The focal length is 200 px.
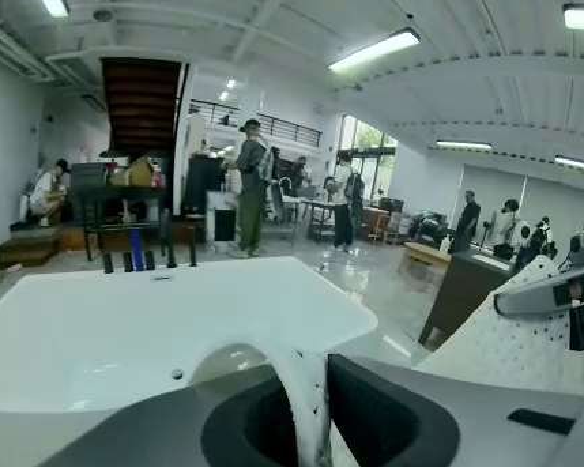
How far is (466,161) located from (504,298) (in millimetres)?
6273

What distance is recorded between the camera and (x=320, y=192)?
164.38 inches

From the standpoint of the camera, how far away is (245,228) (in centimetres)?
270.5

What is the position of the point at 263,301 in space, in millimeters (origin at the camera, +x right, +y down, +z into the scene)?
(-124, 284, 843)

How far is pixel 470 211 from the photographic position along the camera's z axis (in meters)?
2.928

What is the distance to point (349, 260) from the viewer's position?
3.126 m

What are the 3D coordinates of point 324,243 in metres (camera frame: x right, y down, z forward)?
(0.623, 0.181, 3.923)

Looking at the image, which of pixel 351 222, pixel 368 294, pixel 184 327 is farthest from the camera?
pixel 351 222

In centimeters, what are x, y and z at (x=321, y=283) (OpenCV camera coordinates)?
(15.0, 25.8, 102.5)

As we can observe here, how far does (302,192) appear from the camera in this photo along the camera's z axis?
13.735 ft

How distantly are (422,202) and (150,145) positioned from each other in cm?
649.8

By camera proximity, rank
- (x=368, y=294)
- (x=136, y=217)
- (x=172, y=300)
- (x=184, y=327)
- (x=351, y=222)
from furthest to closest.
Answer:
(x=351, y=222), (x=136, y=217), (x=368, y=294), (x=172, y=300), (x=184, y=327)

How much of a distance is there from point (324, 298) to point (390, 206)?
186.92 inches

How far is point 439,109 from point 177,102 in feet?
15.813

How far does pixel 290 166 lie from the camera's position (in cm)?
396.3

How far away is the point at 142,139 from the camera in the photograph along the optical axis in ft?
11.317

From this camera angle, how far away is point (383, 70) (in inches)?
99.44

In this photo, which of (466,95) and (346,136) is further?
(346,136)

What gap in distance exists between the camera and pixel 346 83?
10.455 ft

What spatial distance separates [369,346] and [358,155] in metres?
5.135

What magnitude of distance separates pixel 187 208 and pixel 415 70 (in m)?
3.984

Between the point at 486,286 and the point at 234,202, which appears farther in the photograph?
the point at 234,202

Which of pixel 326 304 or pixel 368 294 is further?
pixel 368 294
